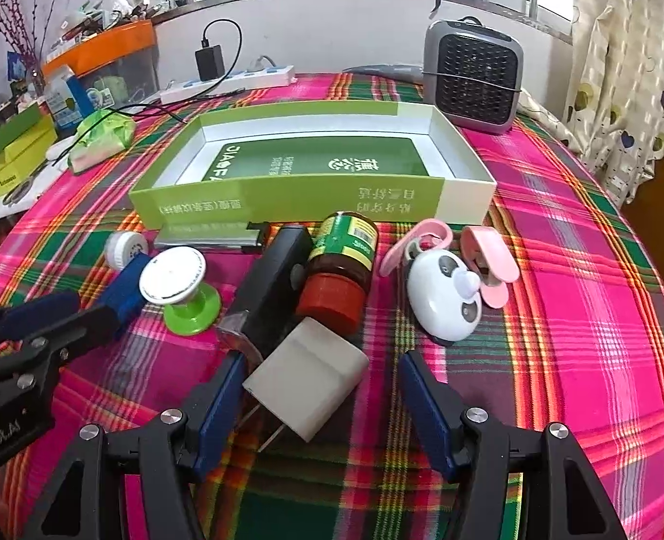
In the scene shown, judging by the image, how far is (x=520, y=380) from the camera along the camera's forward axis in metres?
0.116

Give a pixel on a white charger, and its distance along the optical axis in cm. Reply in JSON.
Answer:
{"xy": [306, 380], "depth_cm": 10.4}

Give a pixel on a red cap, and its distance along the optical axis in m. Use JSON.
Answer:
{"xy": [331, 303], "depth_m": 0.118}

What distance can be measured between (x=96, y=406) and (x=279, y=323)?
4.30 inches

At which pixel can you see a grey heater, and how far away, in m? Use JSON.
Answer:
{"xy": [472, 78], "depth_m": 0.254}

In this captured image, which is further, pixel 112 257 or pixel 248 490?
pixel 112 257

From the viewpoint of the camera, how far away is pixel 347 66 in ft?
1.905

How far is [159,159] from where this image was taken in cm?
19.7

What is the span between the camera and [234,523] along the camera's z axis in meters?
0.079

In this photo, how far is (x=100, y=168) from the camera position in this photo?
284mm

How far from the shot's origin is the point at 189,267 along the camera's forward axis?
125 millimetres

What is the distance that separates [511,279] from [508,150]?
23.3cm

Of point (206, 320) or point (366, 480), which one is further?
point (206, 320)

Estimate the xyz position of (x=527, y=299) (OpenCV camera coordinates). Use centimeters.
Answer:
(11.4, 1.6, 14.7)

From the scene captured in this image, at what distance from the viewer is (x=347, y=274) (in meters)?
0.126

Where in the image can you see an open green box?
(314,168)

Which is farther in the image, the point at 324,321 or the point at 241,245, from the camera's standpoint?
the point at 241,245

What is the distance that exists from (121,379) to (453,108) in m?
0.383

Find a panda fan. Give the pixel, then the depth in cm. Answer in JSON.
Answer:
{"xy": [442, 295], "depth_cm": 12.5}

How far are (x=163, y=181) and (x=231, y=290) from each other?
12.6cm

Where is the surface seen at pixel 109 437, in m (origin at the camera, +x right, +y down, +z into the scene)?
(-0.064, 0.048, 0.058)

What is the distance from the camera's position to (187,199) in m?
0.169

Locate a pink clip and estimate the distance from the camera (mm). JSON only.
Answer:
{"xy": [491, 258], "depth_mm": 137}
